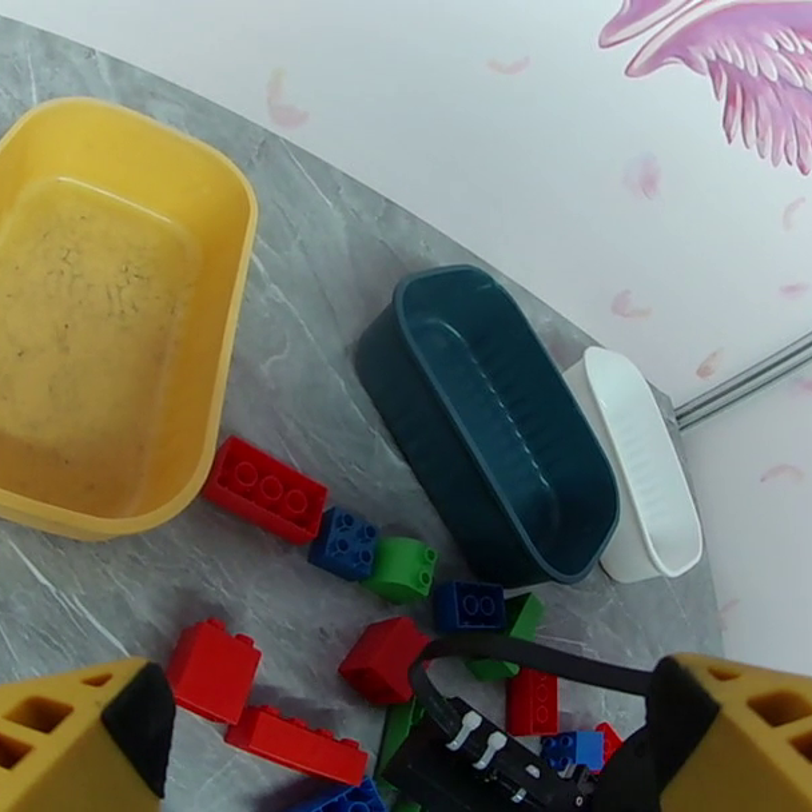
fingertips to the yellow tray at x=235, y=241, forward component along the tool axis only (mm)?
About 260 mm
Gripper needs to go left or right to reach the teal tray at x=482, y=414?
Right
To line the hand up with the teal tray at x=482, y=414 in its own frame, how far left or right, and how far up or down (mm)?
59 mm right; 132 mm down
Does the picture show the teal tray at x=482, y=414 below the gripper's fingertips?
No
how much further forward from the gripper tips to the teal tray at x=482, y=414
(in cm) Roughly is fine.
About 37 cm
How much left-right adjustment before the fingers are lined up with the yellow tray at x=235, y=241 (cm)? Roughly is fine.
10 cm left
